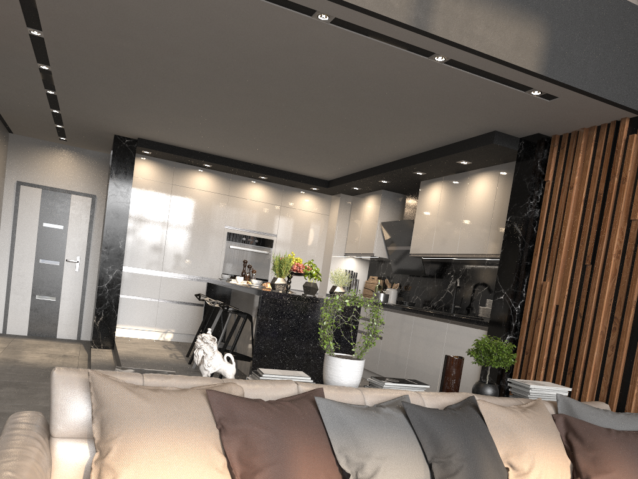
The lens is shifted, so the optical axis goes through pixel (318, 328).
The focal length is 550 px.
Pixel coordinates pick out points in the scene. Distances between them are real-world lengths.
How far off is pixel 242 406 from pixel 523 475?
4.31 ft

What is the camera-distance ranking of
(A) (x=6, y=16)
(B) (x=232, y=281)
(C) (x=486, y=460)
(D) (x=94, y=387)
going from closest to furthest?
(D) (x=94, y=387) → (C) (x=486, y=460) → (A) (x=6, y=16) → (B) (x=232, y=281)

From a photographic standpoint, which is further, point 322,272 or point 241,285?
point 322,272

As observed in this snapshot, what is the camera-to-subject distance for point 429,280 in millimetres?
6427

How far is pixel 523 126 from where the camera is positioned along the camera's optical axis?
4107mm

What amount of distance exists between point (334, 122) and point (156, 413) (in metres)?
3.53

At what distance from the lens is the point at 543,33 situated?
10.3 feet

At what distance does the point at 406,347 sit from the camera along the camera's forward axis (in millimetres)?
5643

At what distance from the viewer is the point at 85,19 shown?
3311mm

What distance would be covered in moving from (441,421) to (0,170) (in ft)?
22.2

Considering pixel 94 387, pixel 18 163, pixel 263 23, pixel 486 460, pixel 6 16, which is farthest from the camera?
pixel 18 163

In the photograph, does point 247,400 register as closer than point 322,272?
Yes

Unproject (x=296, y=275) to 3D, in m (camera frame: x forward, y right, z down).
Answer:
(4.87, -0.20, -0.47)

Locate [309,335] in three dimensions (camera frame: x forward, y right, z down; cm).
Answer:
(455, -8, 6)

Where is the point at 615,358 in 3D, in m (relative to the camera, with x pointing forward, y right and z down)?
(3.56, 1.94, 0.20)

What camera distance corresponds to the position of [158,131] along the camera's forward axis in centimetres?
589

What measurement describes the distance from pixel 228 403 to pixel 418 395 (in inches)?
41.0

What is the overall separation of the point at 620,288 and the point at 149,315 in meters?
5.46

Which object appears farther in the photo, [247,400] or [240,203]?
[240,203]

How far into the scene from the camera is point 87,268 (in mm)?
7685

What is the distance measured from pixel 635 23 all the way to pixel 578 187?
3.42ft

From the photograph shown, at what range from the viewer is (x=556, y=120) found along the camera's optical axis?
3867 mm

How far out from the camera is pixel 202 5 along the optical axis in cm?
292
